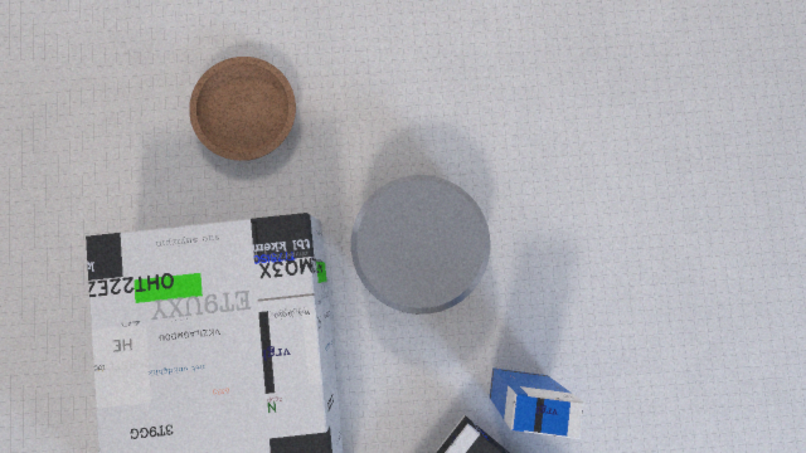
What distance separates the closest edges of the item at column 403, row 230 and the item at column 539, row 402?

approximately 5.0 centimetres

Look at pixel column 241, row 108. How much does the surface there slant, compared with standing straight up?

approximately 90 degrees

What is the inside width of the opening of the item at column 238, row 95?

approximately 6.1 centimetres

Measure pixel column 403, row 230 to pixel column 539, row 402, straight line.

approximately 12.1 centimetres

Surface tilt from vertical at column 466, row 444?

approximately 90 degrees

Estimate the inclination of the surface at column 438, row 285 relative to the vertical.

approximately 90 degrees

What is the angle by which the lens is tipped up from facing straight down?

approximately 5 degrees

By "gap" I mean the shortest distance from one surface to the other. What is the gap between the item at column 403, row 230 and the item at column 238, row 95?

approximately 7.0 centimetres

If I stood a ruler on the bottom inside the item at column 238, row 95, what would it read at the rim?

approximately 0.8 centimetres

